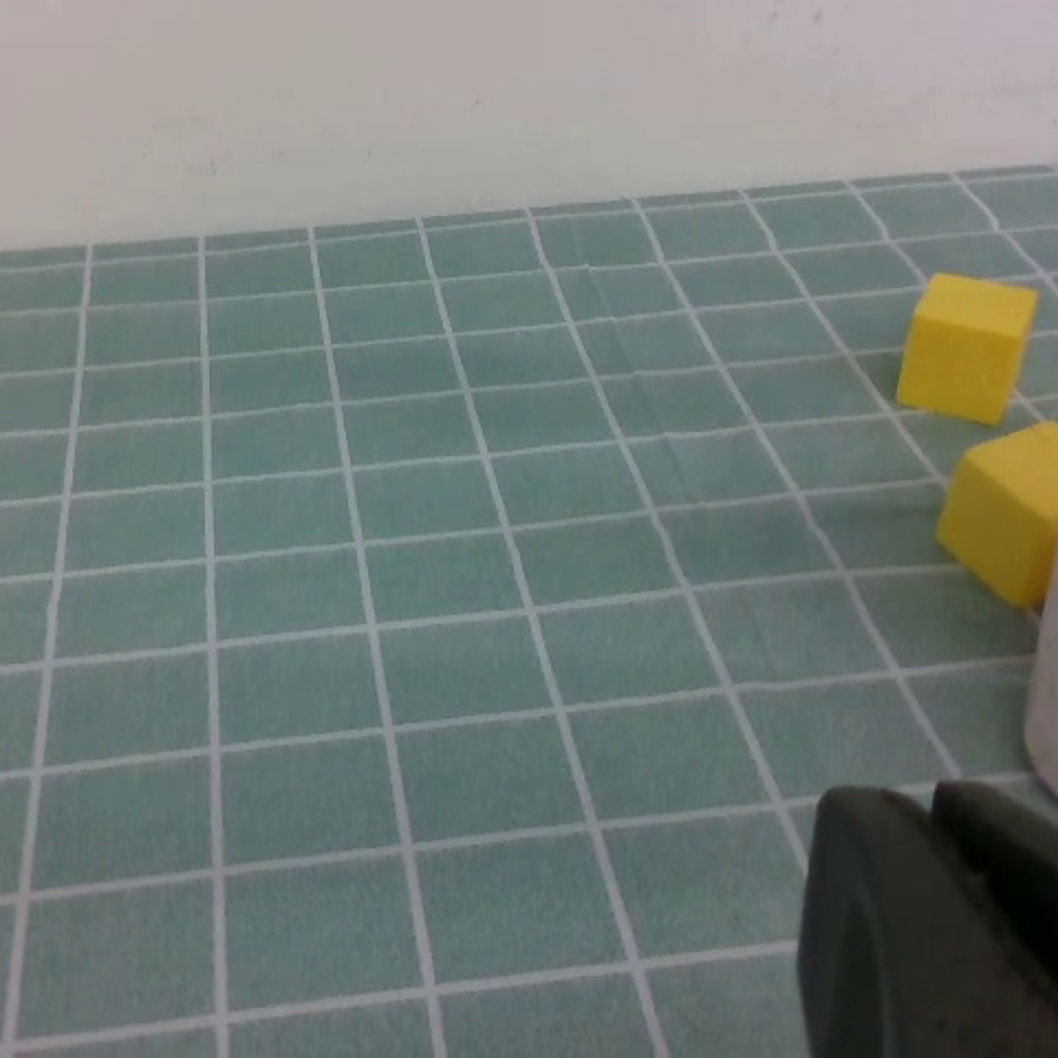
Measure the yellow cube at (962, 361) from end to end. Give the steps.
True size ≈ 5.2 cm
Endpoints: (950, 412), (982, 279)
Size in the image = sqrt((982 - 950)^2 + (412 - 279)^2) = 137 px
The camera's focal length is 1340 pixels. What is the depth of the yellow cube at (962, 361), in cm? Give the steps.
Depth = focal length * true size / size in the image = 1340 * 5.2 / 137 = 50.9 cm
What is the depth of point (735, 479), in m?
0.485
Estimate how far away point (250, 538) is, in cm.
47.0
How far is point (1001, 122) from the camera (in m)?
0.680
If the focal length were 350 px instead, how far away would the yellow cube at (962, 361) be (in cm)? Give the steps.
Depth = focal length * true size / size in the image = 350 * 5.2 / 137 = 13.3 cm
